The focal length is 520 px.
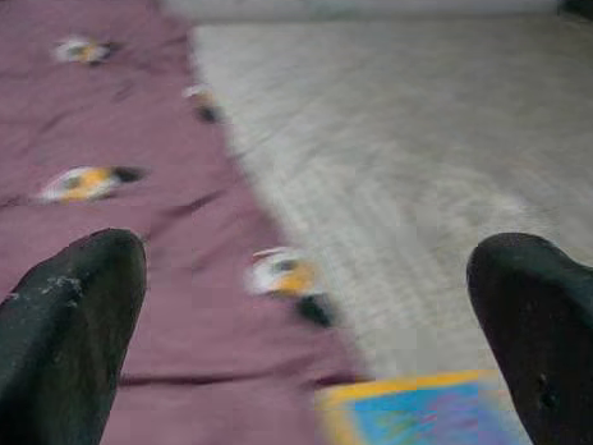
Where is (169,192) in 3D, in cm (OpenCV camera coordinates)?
(-16.7, -3.9, 67.4)

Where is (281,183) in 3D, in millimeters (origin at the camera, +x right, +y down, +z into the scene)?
(-22, -56, 756)

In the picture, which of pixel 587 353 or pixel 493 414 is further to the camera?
pixel 493 414

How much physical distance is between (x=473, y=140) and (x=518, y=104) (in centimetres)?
20.9

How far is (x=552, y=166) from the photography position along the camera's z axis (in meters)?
0.85

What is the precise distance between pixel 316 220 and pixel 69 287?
623mm

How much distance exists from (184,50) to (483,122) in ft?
2.00

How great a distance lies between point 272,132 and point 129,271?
0.80 meters

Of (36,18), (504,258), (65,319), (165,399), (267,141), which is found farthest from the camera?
(36,18)

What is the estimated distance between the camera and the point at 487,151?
0.87 metres

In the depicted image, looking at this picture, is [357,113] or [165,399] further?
[357,113]

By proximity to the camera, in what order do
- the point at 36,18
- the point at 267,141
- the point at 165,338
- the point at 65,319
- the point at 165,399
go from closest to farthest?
1. the point at 65,319
2. the point at 165,399
3. the point at 165,338
4. the point at 267,141
5. the point at 36,18

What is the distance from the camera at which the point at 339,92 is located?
102.5 cm

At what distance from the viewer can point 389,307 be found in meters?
0.57

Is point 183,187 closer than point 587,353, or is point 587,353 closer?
point 587,353

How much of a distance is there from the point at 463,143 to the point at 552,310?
33.85 inches

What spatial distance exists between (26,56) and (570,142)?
39.18 inches

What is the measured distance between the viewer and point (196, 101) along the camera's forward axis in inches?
34.35

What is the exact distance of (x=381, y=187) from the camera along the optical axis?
0.77 meters

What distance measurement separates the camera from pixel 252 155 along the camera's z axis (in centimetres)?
81.3

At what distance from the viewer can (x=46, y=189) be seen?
67.0cm

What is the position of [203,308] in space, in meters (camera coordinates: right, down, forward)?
(-0.094, 0.087, 0.519)

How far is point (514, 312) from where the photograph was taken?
88 millimetres
